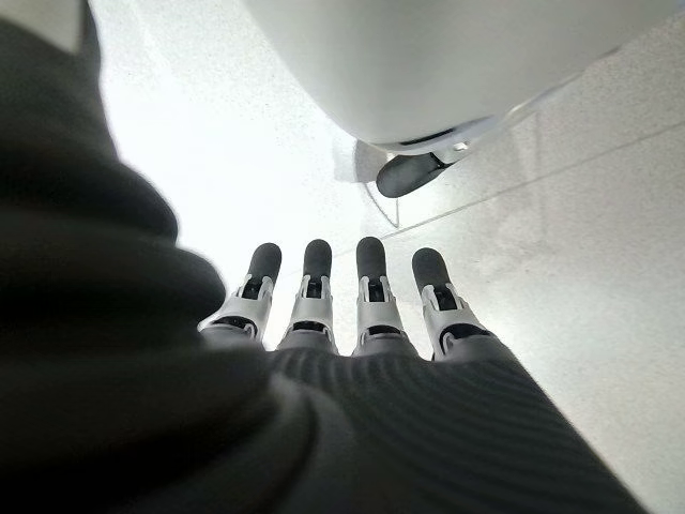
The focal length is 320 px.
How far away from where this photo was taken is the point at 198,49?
531mm

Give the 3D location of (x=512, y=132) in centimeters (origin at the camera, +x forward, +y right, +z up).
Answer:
(45.3, 28.2, 18.3)

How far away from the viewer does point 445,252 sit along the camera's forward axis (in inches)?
20.12

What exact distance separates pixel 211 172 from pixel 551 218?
0.555 m

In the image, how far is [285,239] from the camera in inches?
22.46

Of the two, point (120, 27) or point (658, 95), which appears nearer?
point (658, 95)

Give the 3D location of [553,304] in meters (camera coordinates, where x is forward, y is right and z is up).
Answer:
(0.489, 0.369, -0.069)

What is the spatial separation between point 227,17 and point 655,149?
2.160ft

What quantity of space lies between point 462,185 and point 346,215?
18.5 centimetres

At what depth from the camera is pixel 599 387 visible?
1.624 ft

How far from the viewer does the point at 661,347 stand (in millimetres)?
467

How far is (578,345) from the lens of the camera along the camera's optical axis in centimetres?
49.2

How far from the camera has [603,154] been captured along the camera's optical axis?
434mm

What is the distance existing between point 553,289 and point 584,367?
0.138m

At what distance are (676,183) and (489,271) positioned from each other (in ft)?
0.878

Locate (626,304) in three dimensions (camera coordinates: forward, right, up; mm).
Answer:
(467, 465, -67)

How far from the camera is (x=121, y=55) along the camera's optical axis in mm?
563

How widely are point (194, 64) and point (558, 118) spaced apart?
56.8cm

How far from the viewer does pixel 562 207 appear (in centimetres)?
45.9
